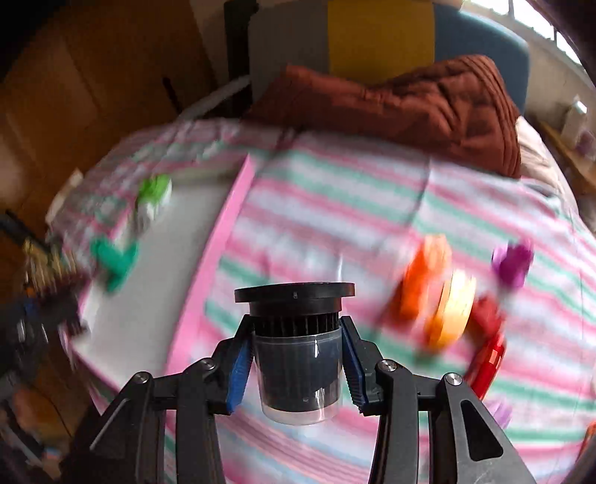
- What's the extra depth of point (459, 165) beyond the orange toys at pixel (417, 280)? [centimetres] Just the number.
= 8.4
- What's the depth to point (240, 247)? [centimetres] Just the number.
= 23.0
- Let me know the depth of point (221, 225). [centimetres] Just the number.
= 21.0
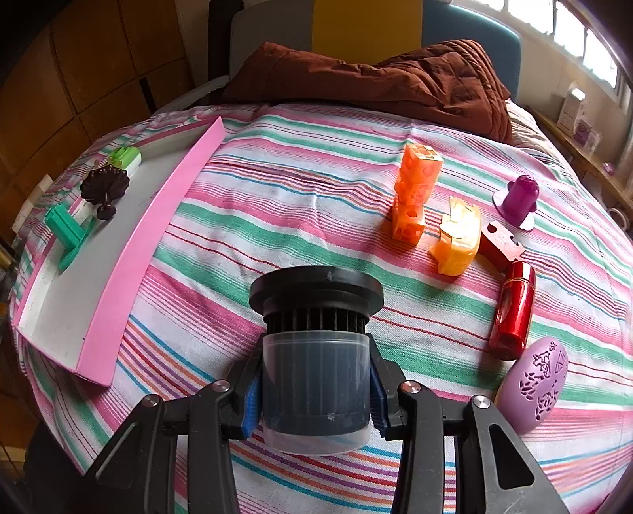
- What's the extra depth of the striped bedspread at pixel (277, 198) beyond the cylindrical filter at pixel (317, 356)? [centimetres] Just the number.
= 10.3
- What's the depth to point (300, 429)? [centimetres] Just the number.
= 7.3
- Let me know the depth of point (135, 209). [centimetres] Just the number.
= 18.9
